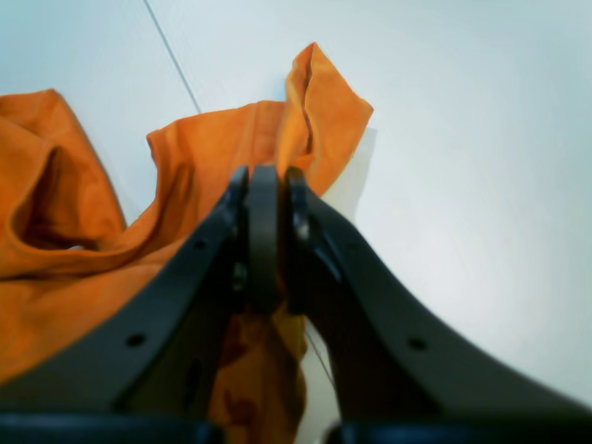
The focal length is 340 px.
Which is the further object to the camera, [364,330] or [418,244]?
[418,244]

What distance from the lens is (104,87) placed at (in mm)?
243

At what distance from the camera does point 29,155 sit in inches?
7.45

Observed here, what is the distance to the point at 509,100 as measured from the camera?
0.21 m

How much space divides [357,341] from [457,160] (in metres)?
0.17

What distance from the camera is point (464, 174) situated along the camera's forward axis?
20.7cm

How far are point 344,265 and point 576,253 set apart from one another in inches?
7.34

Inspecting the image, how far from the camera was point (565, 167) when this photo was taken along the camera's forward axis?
7.87 inches

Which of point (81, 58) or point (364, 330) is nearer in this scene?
point (364, 330)

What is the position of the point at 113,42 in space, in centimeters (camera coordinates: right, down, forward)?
(-13.7, -13.5, 24.5)

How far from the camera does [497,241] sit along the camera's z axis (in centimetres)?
20.1

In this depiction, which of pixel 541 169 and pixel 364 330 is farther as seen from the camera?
pixel 541 169

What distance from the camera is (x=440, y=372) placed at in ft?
0.17

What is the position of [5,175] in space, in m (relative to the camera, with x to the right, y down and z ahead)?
(-0.171, -0.027, 0.188)

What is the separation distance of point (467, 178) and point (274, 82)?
5.33 inches

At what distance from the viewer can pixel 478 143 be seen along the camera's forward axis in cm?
20.7

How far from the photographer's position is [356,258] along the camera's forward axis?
0.259ft

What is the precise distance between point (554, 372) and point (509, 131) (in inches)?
5.38

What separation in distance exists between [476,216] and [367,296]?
0.538 feet

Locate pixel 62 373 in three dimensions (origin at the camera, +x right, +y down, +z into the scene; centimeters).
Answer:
(-3.5, 2.2, 4.8)
